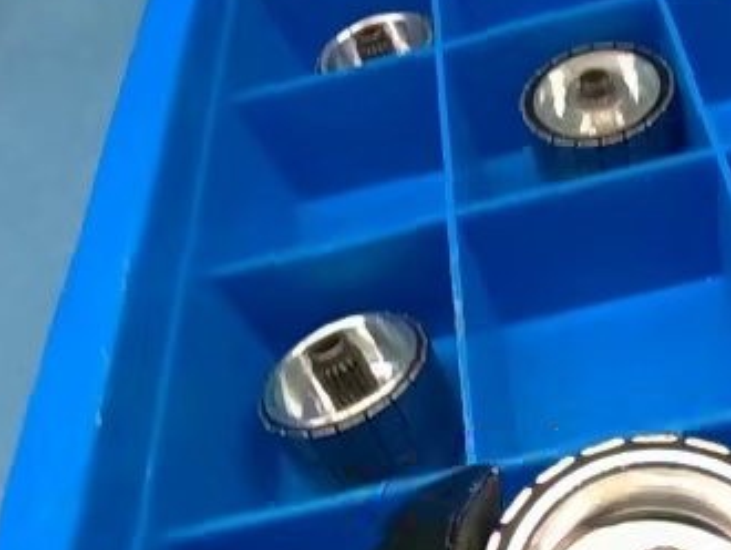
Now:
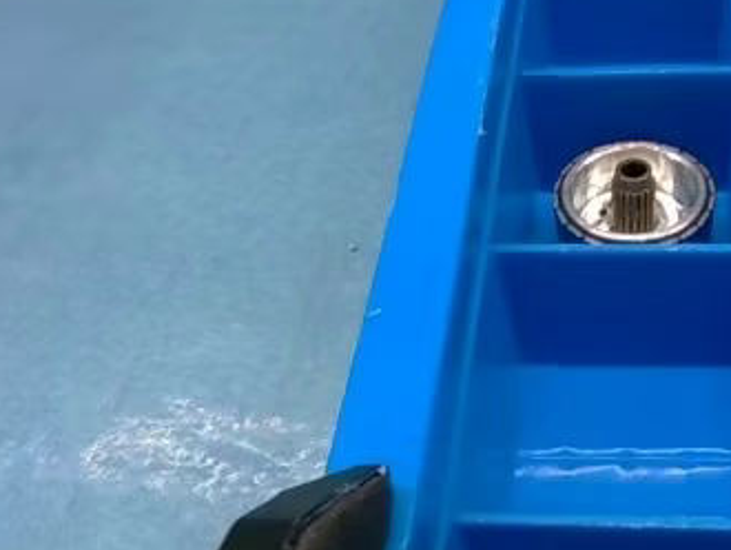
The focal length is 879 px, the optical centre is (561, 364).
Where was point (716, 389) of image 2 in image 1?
out of view
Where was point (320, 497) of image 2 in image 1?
on the gripper
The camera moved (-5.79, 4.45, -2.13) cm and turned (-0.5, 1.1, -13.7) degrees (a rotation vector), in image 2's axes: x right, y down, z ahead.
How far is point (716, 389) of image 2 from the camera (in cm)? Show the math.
Same point in image 1: out of view, so can't triangulate
Depth ≈ 18.6 cm
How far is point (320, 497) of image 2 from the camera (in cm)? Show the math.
Same point in image 1: it moves with the camera, so can't triangulate
Depth ≈ 8.8 cm
